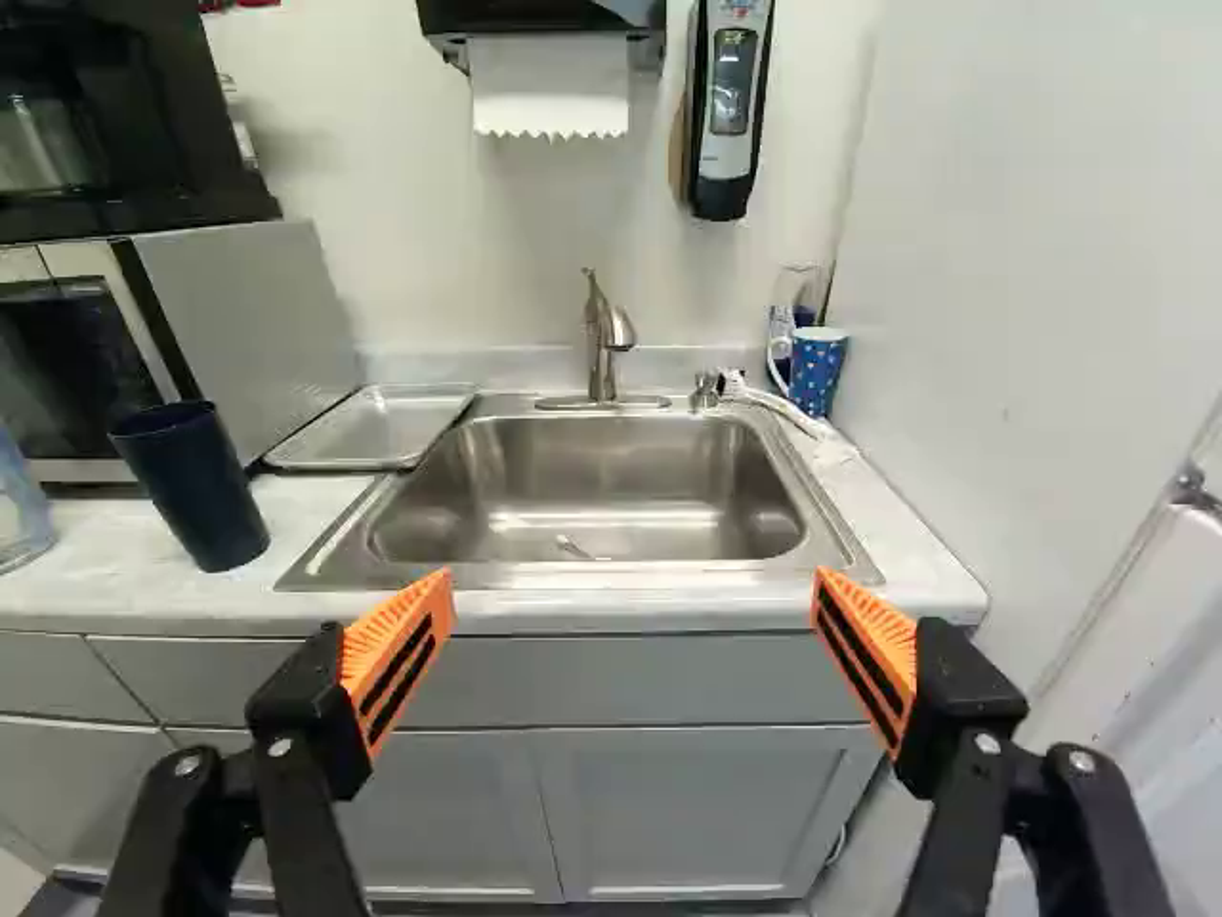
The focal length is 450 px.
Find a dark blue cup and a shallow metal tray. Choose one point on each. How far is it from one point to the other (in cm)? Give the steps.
Dark blue cup: at (191, 488), depth ≈ 41.2 cm
Shallow metal tray: at (371, 428), depth ≈ 74.9 cm
Offset in the image plane ≈ 9.4 cm
Depth offset = 74.9 - 41.2 = 33.7 cm
Distance = √(offset in the image plane² + depth offset²) = √(9.4² + 33.7²) = 35.0 cm
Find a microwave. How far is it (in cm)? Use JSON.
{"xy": [247, 323], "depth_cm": 60.5}
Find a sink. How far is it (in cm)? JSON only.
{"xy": [592, 488], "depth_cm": 83.0}
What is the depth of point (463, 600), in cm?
43.5
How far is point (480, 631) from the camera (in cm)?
43.5
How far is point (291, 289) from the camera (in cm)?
68.0
